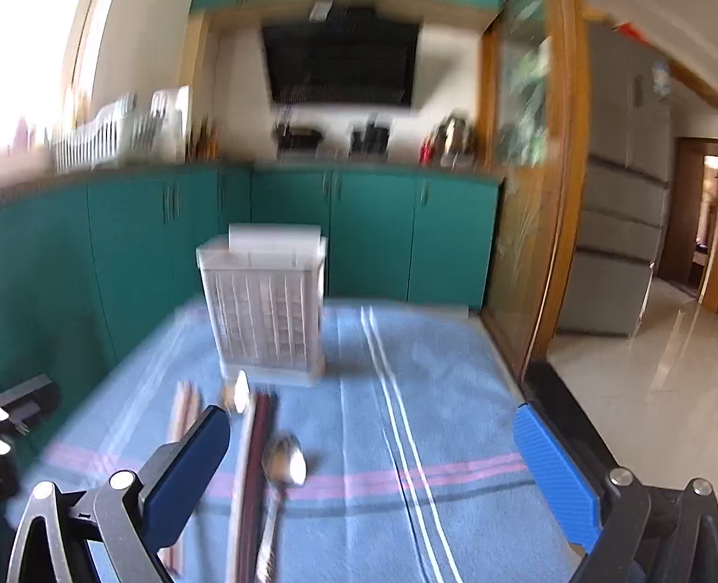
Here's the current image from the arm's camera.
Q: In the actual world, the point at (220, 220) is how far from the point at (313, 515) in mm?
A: 1356 mm
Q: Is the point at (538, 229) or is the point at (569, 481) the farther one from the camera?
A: The more distant is the point at (538, 229).
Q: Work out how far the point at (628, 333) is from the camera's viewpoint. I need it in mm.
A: It's roughly 1599 mm from the lens.
